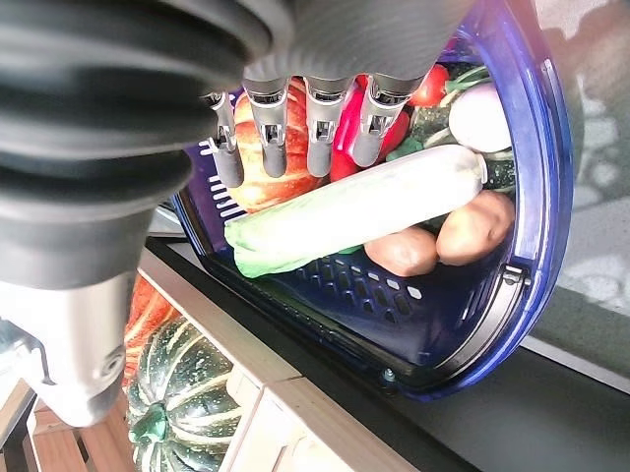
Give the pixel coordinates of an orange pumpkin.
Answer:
(290, 145)

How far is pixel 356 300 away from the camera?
0.436 meters

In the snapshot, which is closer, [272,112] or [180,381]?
[272,112]

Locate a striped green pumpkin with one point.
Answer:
[187,394]

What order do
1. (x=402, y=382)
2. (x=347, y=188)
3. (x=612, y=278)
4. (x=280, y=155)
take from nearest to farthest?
(x=280, y=155) < (x=402, y=382) < (x=347, y=188) < (x=612, y=278)

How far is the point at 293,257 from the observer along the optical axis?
415 millimetres

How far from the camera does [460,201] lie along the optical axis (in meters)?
0.372

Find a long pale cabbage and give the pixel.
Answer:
(354,212)

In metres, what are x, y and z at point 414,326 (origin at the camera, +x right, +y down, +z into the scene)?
(0.137, 0.093, 0.376)

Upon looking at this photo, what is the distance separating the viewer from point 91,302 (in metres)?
0.067

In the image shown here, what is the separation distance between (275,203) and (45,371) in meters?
0.402

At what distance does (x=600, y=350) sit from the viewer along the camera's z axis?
0.554 metres

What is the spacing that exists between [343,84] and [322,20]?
61 millimetres

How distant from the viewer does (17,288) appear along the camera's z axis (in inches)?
2.44

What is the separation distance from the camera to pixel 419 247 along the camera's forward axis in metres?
0.425

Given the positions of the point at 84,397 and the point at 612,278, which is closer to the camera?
the point at 84,397

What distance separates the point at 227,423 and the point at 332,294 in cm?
20.9

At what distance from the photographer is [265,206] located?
1.510ft

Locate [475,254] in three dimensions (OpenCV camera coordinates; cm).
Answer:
(21.1, 0.6, 37.8)

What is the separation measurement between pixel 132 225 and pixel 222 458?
1.177 ft
